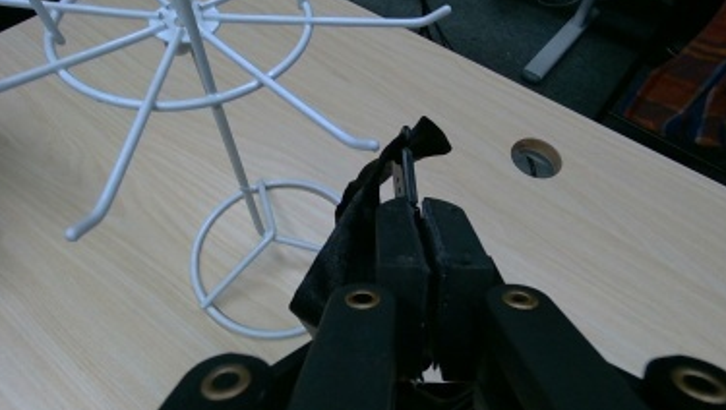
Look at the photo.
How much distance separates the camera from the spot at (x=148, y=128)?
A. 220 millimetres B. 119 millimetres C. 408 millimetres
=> C
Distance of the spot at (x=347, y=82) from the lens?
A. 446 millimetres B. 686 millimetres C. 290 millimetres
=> A
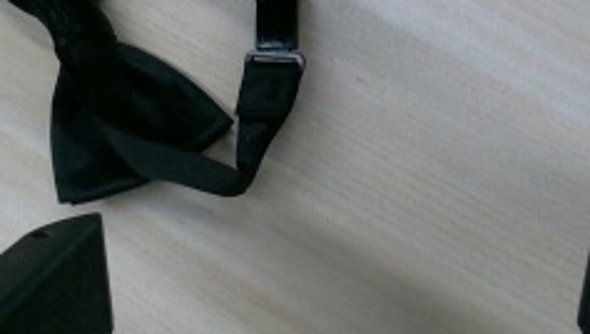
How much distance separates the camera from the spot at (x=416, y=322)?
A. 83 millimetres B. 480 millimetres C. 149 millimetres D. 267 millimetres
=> C
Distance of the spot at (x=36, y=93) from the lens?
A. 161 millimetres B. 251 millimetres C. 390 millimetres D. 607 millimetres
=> A
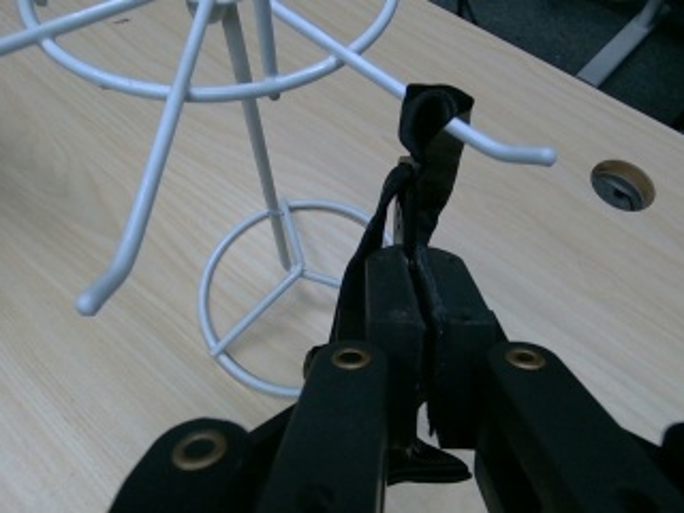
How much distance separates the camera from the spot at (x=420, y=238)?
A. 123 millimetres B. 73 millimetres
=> A
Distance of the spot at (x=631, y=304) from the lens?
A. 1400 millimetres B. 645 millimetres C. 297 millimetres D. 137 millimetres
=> C
